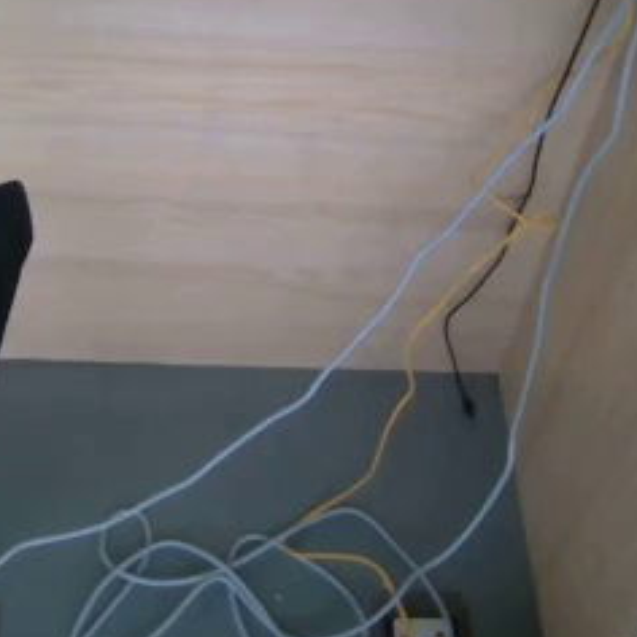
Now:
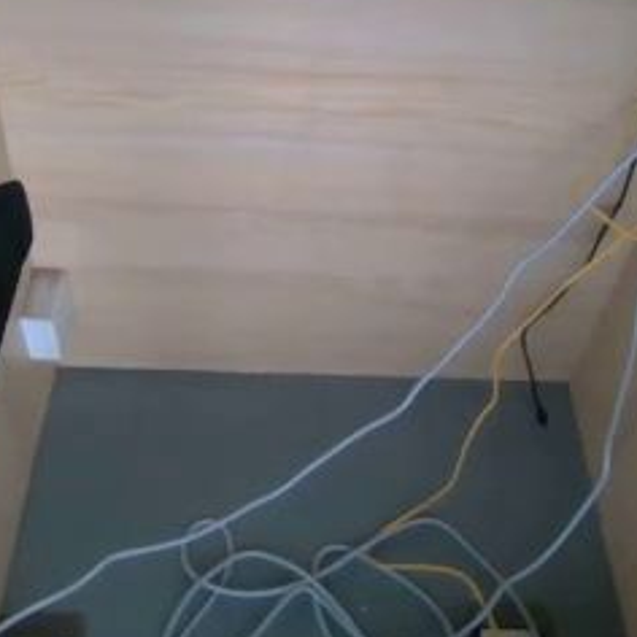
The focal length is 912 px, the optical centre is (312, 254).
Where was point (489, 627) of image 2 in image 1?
[400, 615]
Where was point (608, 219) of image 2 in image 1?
[515, 209]
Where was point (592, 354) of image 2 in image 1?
[515, 345]
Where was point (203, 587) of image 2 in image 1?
[118, 576]
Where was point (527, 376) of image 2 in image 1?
[451, 367]
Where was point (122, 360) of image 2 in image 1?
[49, 352]
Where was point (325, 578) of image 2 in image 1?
[240, 568]
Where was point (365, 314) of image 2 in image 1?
[287, 305]
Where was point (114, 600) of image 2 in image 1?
[28, 589]
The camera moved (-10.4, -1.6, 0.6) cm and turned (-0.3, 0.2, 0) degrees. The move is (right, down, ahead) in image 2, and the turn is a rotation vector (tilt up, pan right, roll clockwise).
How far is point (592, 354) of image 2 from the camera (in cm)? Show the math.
In image 1: (515, 345)
Lens distortion: small
Without the rotation = (515, 345) rotated by (0.3, -0.2, 0) degrees = (512, 340)
Disparity in x = 512 - 592 = -80 px
Pixels from centre = 512 - 312 = 200 px
Depth = (focal length × move right - pixels from centre × move ahead) / disparity = (912 × (-10.4) - 200 × 0.6) / (-80) = (-9484.8 - 120) / (-80) = -9604.8 / (-80) = 120.1 cm
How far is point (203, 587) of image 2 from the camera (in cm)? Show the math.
In image 1: (118, 576)
Lens distortion: small
Without the rotation = (118, 576) rotated by (0.3, -0.2, 0) degrees = (115, 571)
Disparity in x = 115 - 203 = -88 px
Pixels from centre = 115 - 312 = -197 px
Depth = (focal length × move right - pixels from centre × move ahead) / disparity = (912 × (-10.4) - (-197) × 0.6) / (-88) = (-9484.8 - (-118.2)) / (-88) = -9366.6 / (-88) = 106.4 cm
